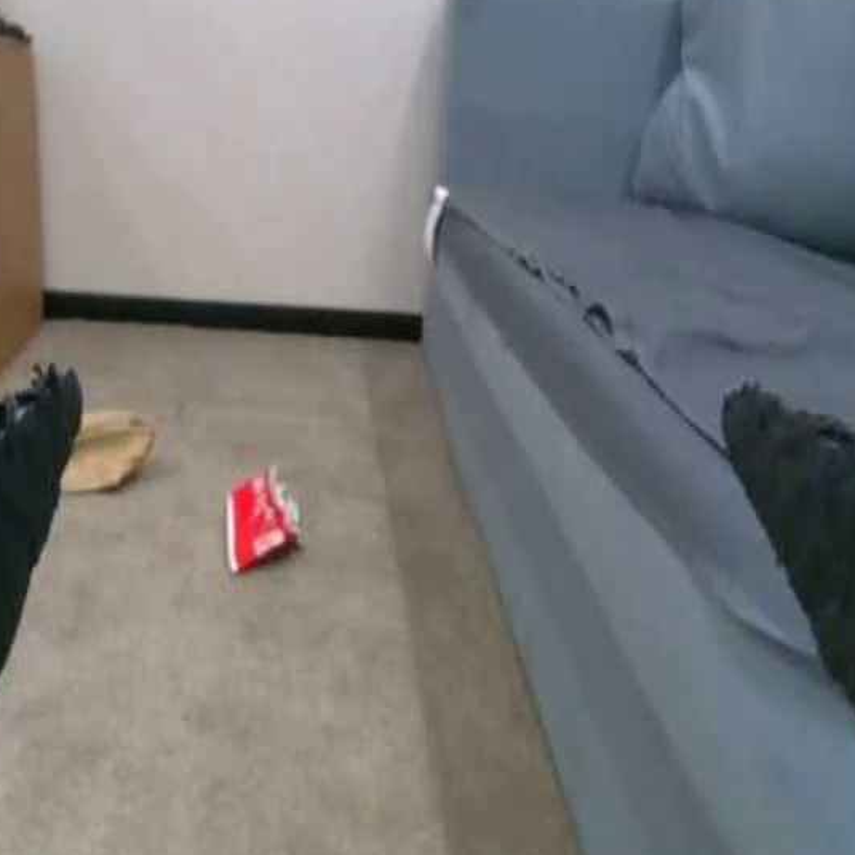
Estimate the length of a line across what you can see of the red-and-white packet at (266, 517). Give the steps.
Physical span ≈ 10.0 cm
Endpoints: (225, 533), (296, 506)
Apparent span = √((296 - 225)² + (533 - 506)²) = 76 px
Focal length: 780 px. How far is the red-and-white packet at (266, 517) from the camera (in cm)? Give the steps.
Depth = focal length × physical span / apparent span = 780 × 10.0 / 76 = 102.6 cm
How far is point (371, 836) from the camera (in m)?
0.665
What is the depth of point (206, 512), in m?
1.075
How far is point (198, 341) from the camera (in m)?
1.623
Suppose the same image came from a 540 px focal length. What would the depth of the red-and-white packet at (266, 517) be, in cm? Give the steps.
Depth = focal length × physical span / apparent span = 540 × 10.0 / 76 = 71.1 cm
